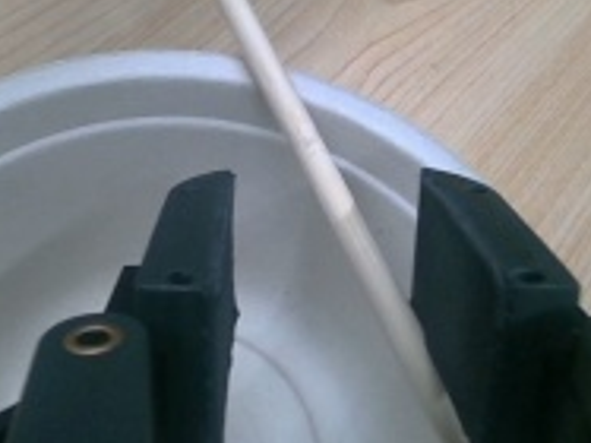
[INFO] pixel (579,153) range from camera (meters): 0.194
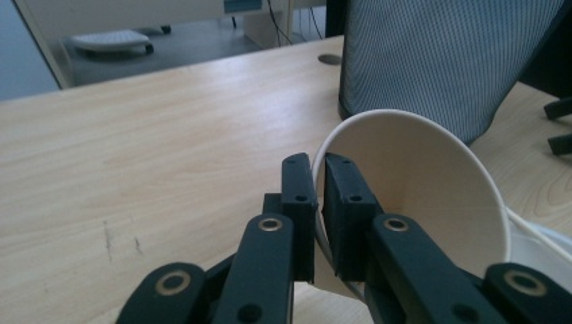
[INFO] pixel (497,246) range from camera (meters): 0.123
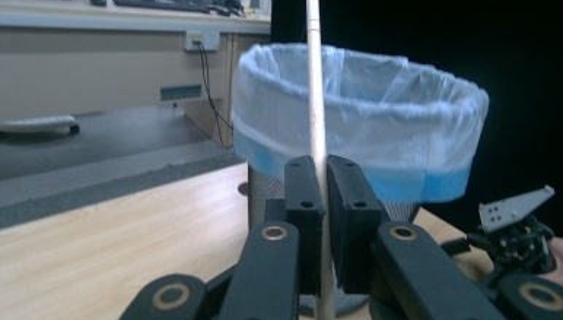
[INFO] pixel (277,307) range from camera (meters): 0.050
